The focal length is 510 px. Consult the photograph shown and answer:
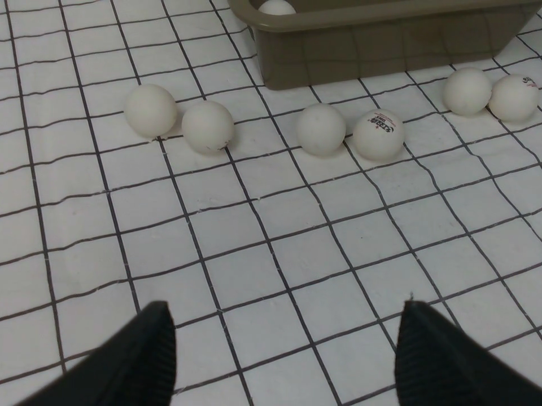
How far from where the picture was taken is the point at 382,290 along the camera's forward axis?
34.9 centimetres

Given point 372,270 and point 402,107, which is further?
point 402,107

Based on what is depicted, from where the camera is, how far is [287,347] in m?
0.320

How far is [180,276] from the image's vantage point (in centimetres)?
34.3

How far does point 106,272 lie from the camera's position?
0.340 metres

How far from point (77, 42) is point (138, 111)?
13.7cm

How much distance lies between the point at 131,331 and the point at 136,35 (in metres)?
0.447

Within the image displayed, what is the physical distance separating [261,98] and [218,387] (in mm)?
255

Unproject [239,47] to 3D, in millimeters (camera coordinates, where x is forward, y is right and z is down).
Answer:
(495, -30, -151)

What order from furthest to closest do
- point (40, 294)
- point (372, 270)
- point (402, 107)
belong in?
point (402, 107), point (372, 270), point (40, 294)

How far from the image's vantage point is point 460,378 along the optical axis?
0.083 meters

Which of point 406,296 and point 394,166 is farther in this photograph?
point 394,166

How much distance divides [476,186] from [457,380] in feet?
1.175

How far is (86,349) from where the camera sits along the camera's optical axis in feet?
1.013

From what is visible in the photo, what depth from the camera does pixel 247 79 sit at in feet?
1.538

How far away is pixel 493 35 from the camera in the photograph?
473mm

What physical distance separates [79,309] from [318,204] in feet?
0.600

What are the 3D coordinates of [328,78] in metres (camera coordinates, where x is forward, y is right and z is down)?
(0.463, 0.052, -0.113)

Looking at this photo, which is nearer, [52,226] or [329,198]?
[52,226]

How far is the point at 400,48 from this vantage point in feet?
1.479

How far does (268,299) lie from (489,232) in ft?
0.590

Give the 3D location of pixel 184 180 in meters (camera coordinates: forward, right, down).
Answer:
(0.392, -0.067, -0.018)

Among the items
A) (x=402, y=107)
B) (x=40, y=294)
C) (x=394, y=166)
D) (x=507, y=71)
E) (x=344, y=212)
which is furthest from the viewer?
(x=507, y=71)
